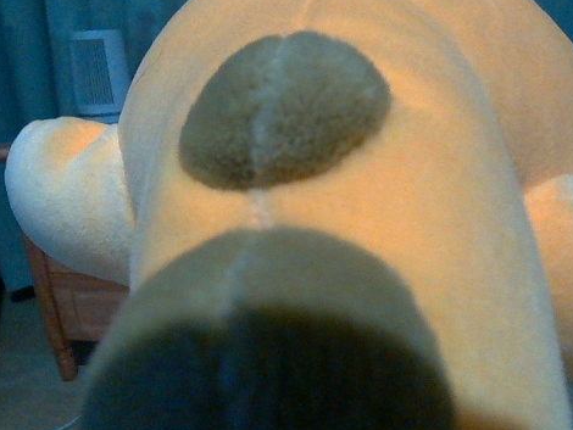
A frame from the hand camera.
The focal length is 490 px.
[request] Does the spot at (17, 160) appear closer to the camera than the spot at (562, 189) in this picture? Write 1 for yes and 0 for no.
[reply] 0
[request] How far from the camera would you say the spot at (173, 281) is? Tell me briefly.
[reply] 6.6 cm, roughly.
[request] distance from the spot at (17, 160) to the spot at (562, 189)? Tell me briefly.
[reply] Roughly 13.3 cm.
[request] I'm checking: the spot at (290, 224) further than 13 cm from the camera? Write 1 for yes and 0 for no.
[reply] 0
